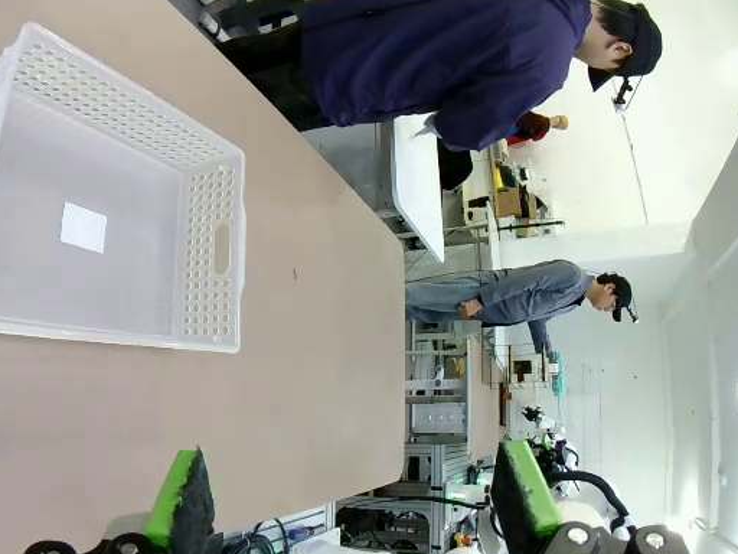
farther from viewpoint point [270, 544] vs the small white label at [82, 225]:
Point [270, 544]
farther from viewpoint point [327, 93] vs point [193, 378]:
Point [327, 93]
farther from viewpoint point [498, 202] vs point [205, 194]:
Point [498, 202]
farther from viewpoint point [470, 452] vs point [655, 222]:
Point [655, 222]
the small white label at [82, 225] distance from point [655, 222]:
3949 millimeters
point [470, 452] ↔ point [498, 202] distance:
2229 millimeters
estimated 3D distance, point [193, 378] to point [205, 194]:
198 millimeters
